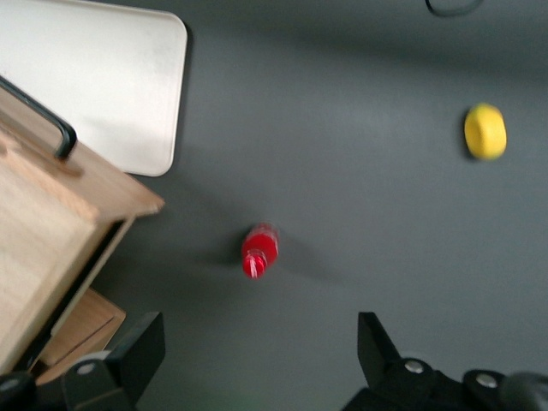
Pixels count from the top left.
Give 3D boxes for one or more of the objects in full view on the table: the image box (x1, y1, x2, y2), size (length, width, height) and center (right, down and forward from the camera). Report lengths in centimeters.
red bottle: [241, 223, 278, 279], [4.5, 4.4, 18.7], [-1.7, 5.5, 49.6] cm

